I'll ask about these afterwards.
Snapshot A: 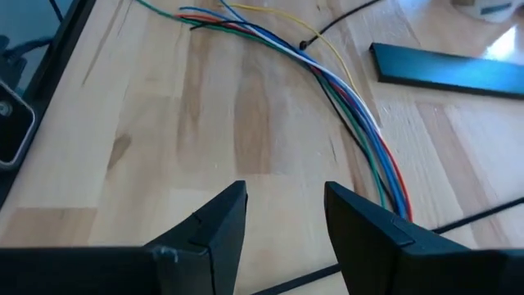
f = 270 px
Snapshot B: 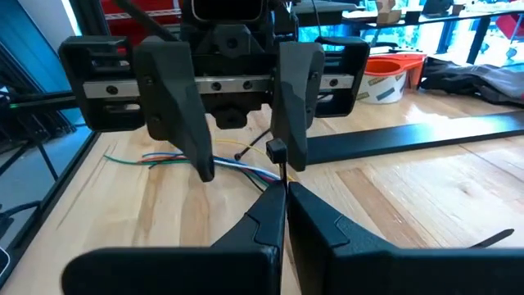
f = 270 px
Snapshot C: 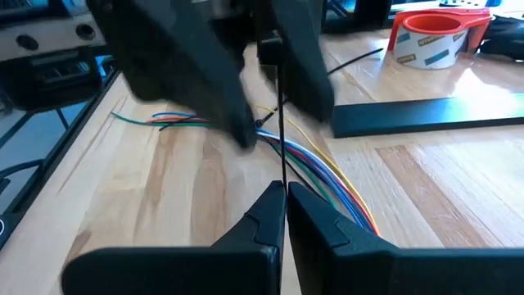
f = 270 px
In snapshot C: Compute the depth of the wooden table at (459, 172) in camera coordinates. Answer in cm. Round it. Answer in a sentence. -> The camera is 23 cm from the wooden table at (459, 172).
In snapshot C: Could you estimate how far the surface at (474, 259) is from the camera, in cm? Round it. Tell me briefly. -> 3 cm.
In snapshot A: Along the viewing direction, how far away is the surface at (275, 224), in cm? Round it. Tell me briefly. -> Approximately 18 cm.
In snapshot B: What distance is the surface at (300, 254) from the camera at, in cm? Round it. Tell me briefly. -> Somewhere near 8 cm.
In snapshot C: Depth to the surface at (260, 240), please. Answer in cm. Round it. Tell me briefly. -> Depth: 6 cm.
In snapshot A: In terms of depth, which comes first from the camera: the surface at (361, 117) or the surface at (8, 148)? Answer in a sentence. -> It's the surface at (8, 148).
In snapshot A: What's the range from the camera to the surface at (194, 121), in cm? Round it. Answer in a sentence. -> Its depth is about 21 cm.
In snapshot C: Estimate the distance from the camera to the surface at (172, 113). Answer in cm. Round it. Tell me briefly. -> Roughly 33 cm from the viewpoint.
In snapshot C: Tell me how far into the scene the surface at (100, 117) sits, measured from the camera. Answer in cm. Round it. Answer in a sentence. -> It's 34 cm away.
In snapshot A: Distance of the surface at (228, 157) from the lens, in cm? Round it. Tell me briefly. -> Approximately 20 cm.
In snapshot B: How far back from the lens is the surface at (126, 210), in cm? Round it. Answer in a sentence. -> I'd estimate 28 cm.
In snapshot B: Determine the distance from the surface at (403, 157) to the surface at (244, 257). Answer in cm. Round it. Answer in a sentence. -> It comes to 34 cm.
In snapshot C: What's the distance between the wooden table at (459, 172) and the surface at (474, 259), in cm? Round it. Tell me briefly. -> roughly 25 cm
